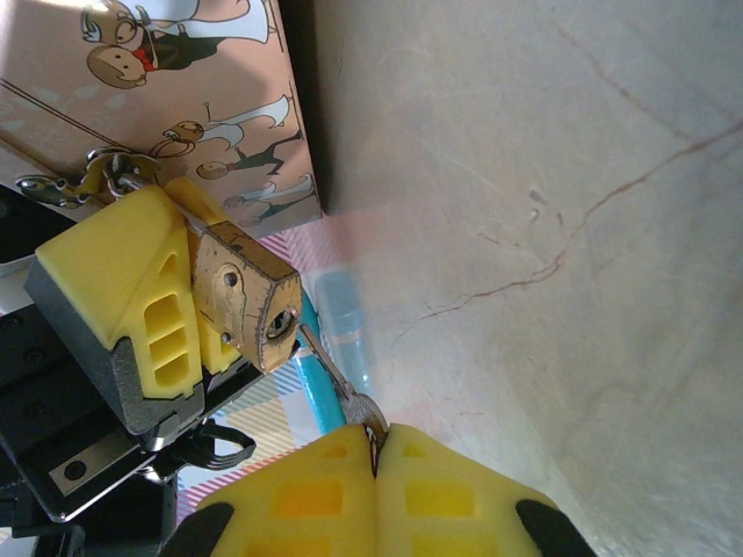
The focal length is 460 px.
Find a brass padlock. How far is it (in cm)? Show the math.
Location: (242, 291)
Opposite edges: (196, 255), (295, 333)
Span in the image = √((295 - 196)² + (333 - 255)²) = 126 px
Actual span ≈ 3.0 cm
Distance = focal length · actual span / span in the image = 460 · 3.0 / 126 = 11.0 cm
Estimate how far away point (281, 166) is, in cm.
18.1
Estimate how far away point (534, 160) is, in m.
0.064
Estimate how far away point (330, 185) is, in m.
0.211
